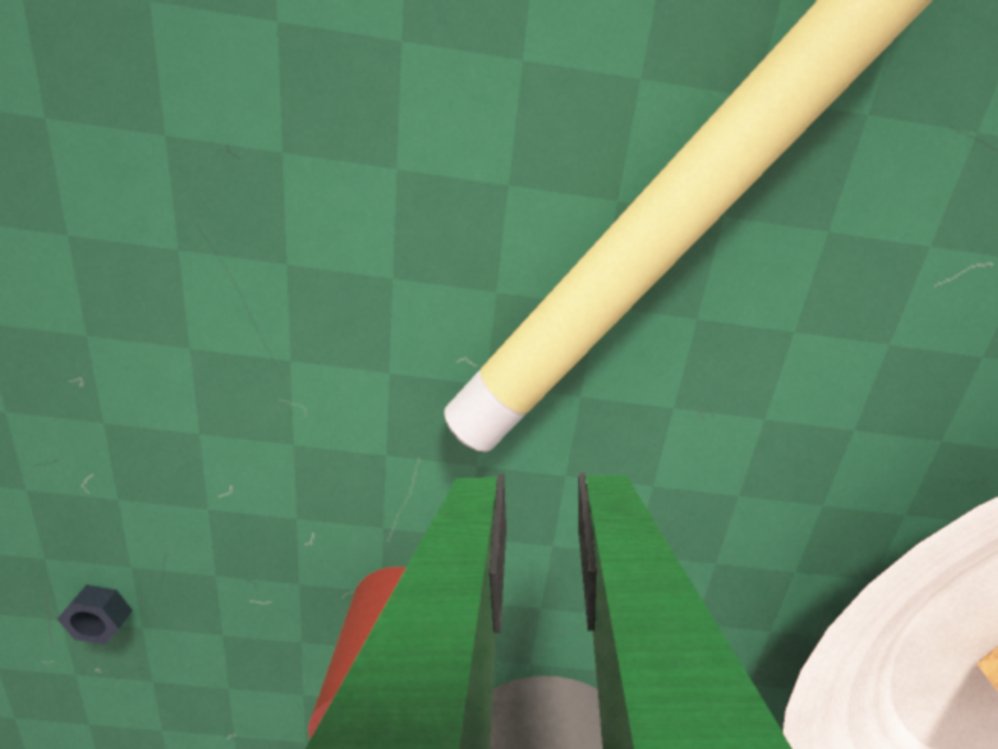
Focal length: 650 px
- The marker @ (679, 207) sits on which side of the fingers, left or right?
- Right, judging by the image.
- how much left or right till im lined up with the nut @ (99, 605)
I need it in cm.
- Approximately 10.9 cm left.
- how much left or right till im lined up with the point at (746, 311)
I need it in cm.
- 4.2 cm right.
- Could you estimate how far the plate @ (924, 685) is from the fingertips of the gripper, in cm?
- Roughly 13.8 cm.
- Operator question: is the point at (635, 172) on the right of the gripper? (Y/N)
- Y
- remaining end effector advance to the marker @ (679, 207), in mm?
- Approximately 22 mm.
